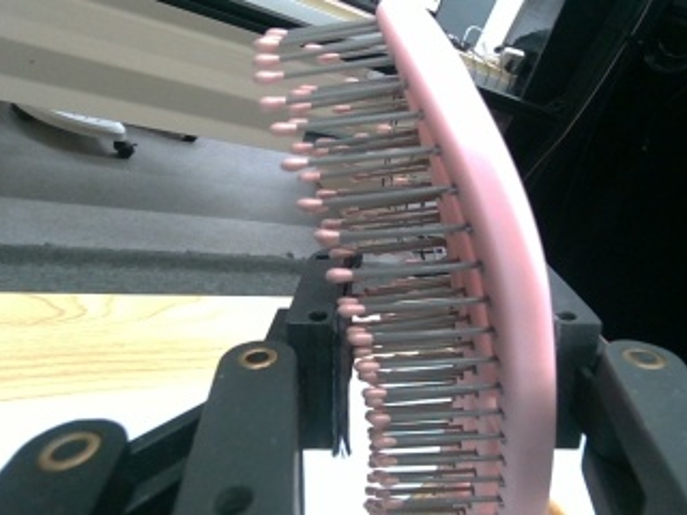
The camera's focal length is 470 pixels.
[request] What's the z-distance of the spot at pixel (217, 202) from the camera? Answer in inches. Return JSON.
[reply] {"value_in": 64.4}
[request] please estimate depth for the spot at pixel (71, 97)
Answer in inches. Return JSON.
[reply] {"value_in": 43.5}
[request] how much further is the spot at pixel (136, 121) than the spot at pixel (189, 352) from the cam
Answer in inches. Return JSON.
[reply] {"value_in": 35.1}
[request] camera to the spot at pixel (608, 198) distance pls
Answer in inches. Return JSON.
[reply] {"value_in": 51.1}
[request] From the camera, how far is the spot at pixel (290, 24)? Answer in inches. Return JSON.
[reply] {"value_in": 33.7}
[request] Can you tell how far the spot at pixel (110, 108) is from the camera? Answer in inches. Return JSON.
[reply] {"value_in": 45.1}
